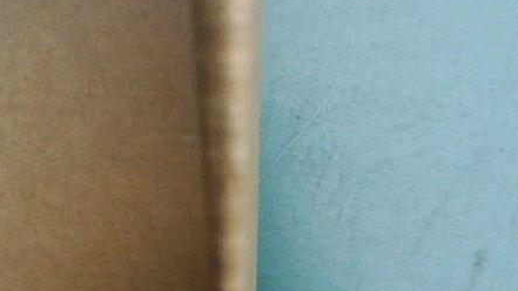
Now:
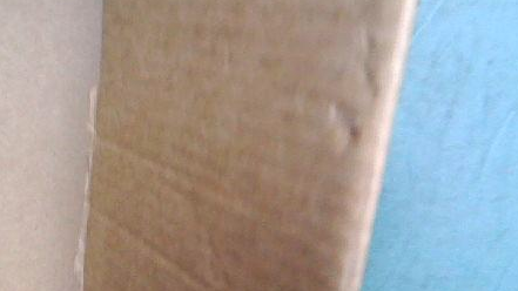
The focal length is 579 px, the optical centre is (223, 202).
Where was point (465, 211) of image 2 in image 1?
[330, 246]
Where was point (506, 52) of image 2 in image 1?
[352, 148]
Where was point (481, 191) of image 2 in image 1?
[339, 233]
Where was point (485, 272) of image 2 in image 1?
[343, 289]
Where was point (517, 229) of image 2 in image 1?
[363, 260]
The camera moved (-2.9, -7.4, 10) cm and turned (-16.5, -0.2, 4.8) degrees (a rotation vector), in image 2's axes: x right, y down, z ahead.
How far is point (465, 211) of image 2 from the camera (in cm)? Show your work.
In image 1: (330, 246)
Lens distortion: small
Without the rotation = (330, 246) rotated by (16.5, 0.2, -4.8) degrees = (331, 68)
Disparity in y = 68 - 211 = -143 px
Pixels from centre = 68 - 202 = -134 px
Depth = (focal length * move down - pixels from centre * move ahead) / disparity = (579 * (-7.4) - (-134) * 10) / (-143) = (-4284.6 - (-1340)) / (-143) = -2944.6 / (-143) = 20.6 cm
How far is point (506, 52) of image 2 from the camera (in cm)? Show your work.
In image 1: (352, 148)
Lens distortion: small
Without the rotation = (352, 148) rotated by (16.5, 0.2, -4.8) degrees = (351, -42)
Disparity in x = 351 - 506 = -155 px
Pixels from centre = 351 - 223 = 128 px
Depth = (focal length * move right - pixels from centre * move ahead) / disparity = (579 * (-2.9) - 128 * 10) / (-155) = (-1679.1 - 1280) / (-155) = -2959.1 / (-155) = 19.1 cm
